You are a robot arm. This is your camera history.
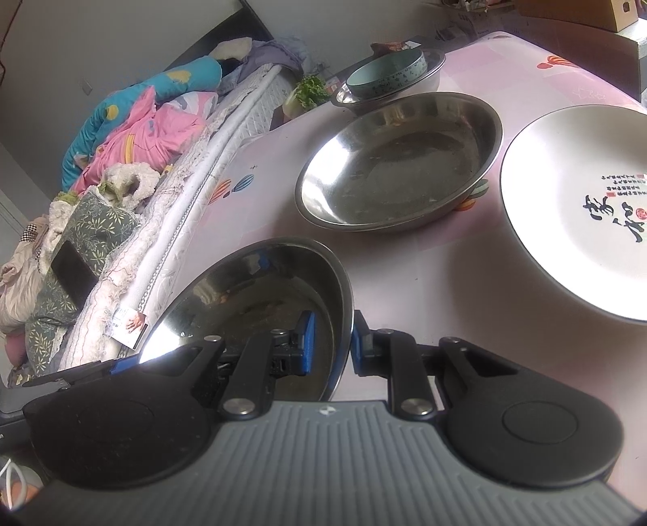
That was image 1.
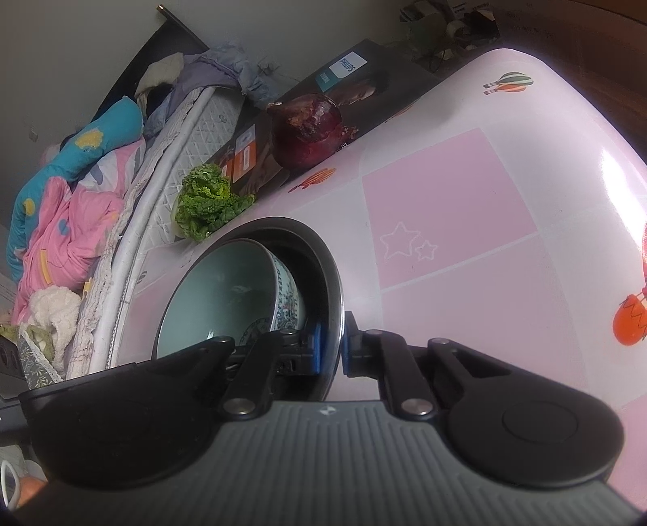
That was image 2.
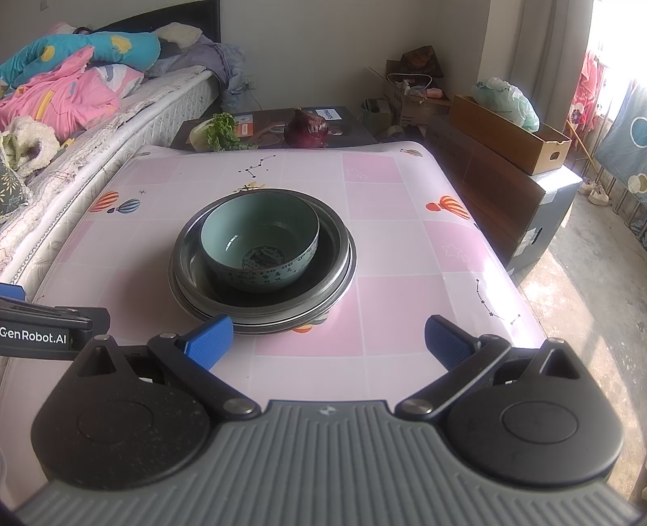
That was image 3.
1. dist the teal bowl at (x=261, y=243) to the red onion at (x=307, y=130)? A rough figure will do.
397 millimeters
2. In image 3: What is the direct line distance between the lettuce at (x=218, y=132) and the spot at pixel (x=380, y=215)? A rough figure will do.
428 millimeters
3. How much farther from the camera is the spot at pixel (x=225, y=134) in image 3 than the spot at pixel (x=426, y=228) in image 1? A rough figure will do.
395 millimeters
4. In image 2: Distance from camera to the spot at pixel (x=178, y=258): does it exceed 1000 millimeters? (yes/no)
no
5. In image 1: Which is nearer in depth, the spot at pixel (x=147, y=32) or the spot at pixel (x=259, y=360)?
the spot at pixel (x=259, y=360)
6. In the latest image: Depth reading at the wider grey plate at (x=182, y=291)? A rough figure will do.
258 millimeters
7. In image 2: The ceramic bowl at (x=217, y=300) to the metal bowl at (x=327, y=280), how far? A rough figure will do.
90 millimeters
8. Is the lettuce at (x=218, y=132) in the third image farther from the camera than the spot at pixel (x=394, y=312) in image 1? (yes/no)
yes
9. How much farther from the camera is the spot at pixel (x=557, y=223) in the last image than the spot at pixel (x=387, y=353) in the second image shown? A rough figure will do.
846 millimeters
